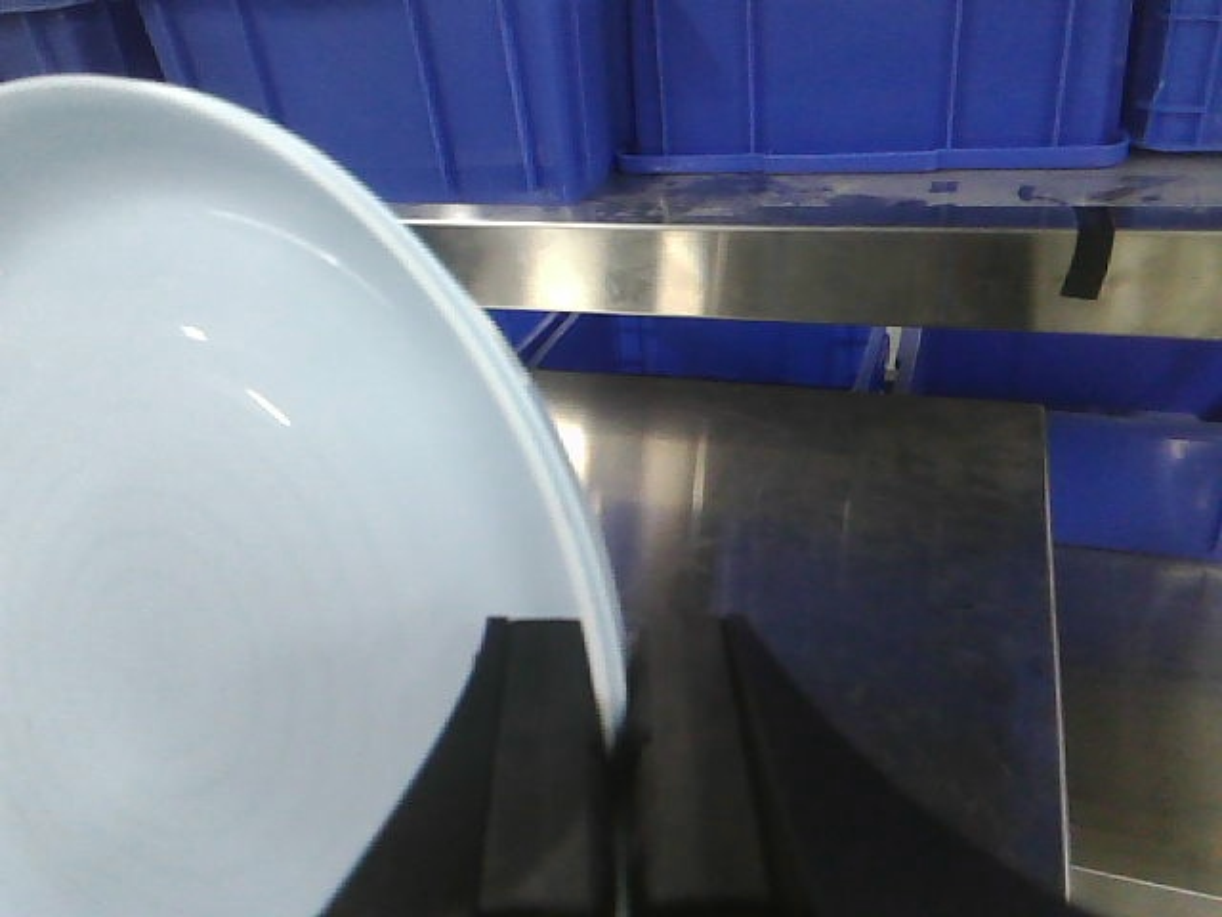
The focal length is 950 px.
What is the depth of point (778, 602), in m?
0.41
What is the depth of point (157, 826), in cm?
16.4
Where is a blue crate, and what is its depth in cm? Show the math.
Location: (749, 85)
Edge pixels: (636, 85), (1121, 85)
Size in the image = 1121 - 636 = 485 px
Actual size ~ 31.8 cm
Depth = focal length * actual size / size in the image = 950 * 31.8 / 485 = 62.3 cm
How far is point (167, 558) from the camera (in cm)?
16.3
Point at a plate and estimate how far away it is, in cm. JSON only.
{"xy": [287, 472], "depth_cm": 15.7}
